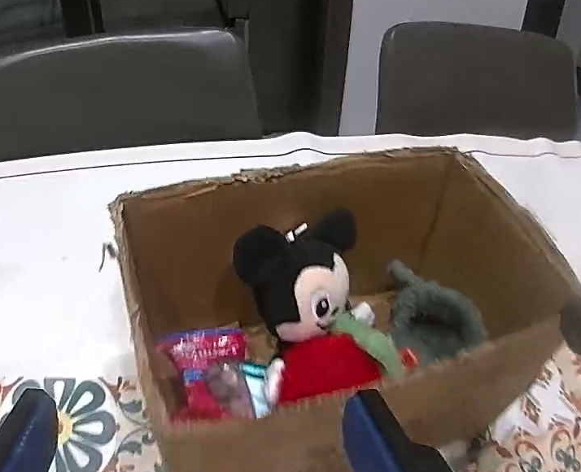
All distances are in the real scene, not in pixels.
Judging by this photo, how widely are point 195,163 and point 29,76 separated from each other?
0.230 meters

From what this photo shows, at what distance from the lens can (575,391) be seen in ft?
1.229

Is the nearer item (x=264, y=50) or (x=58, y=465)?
(x=58, y=465)

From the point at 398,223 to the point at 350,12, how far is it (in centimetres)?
114.7

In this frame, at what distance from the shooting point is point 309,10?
1.478m

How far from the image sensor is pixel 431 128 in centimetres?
65.9

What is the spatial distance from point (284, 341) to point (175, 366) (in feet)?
0.232

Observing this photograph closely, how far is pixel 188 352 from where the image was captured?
0.304 meters

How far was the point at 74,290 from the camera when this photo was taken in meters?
0.406

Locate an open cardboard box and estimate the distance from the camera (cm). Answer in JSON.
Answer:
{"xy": [467, 204], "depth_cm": 33.7}

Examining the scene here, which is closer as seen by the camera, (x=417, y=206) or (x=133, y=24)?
(x=417, y=206)

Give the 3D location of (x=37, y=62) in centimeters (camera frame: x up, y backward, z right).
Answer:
(21.3, -51.3, -29.1)

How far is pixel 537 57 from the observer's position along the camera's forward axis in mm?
676

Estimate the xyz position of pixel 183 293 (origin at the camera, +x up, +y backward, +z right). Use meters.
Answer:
(-0.039, -0.334, -0.073)

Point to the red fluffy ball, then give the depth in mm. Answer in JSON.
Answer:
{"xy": [325, 367], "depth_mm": 277}

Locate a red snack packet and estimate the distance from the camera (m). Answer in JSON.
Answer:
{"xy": [200, 360], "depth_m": 0.299}

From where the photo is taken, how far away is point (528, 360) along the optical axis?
246 mm

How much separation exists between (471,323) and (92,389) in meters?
0.275

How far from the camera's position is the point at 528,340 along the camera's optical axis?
22.4 cm

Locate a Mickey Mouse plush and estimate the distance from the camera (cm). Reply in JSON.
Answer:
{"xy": [300, 277], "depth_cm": 29.8}

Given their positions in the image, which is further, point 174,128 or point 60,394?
point 174,128
